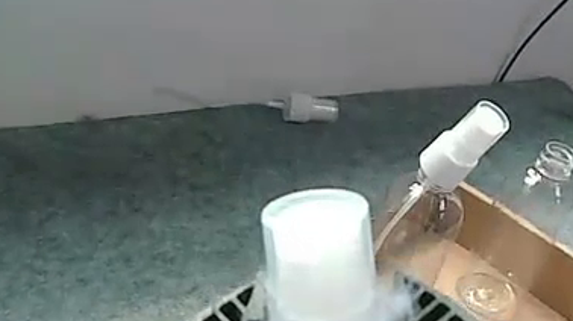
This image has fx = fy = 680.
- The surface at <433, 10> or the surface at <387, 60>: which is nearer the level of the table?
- the surface at <387, 60>
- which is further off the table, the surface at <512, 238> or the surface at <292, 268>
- the surface at <292, 268>
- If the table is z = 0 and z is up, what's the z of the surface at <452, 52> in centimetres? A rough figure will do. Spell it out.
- four centimetres
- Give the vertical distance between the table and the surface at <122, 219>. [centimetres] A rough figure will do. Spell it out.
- zero centimetres
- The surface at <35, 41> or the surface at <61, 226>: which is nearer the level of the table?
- the surface at <61, 226>
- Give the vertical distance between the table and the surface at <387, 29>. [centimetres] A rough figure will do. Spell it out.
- six centimetres
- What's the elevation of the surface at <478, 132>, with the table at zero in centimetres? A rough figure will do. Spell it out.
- fourteen centimetres
